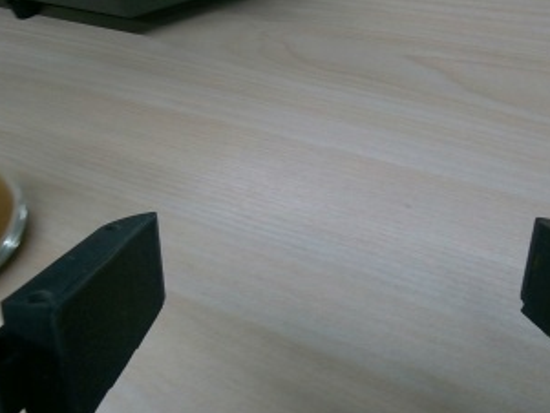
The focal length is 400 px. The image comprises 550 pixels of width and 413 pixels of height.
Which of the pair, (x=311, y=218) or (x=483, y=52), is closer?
(x=311, y=218)

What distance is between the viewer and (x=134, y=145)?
0.228m

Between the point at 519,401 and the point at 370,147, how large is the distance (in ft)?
0.410

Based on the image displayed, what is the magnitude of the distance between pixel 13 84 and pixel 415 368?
299mm

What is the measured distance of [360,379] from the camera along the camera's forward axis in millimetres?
141

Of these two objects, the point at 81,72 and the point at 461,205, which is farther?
the point at 81,72

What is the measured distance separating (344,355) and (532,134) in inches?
5.74

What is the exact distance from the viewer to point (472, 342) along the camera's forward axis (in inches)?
5.55

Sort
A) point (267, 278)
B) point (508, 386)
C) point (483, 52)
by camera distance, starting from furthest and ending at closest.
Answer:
point (483, 52) > point (267, 278) > point (508, 386)

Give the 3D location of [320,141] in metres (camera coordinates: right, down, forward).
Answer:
(0.024, -0.034, 0.207)

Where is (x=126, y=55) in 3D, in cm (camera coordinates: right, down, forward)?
(-10.2, -10.5, 28.2)

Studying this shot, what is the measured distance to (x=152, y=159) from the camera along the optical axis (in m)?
0.219

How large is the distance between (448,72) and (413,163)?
75mm

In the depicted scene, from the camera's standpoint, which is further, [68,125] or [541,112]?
[68,125]

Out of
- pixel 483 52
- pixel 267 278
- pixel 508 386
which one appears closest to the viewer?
pixel 508 386

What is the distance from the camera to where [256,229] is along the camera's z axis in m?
0.184

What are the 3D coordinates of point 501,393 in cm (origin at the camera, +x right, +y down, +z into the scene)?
(7.8, 6.4, 13.0)

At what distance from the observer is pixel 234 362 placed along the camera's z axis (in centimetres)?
15.2

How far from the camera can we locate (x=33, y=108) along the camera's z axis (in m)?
0.259

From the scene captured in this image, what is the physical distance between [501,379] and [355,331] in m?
0.053

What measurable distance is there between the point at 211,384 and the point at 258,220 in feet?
0.236

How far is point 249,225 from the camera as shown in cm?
18.6

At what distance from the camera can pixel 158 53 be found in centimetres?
27.7
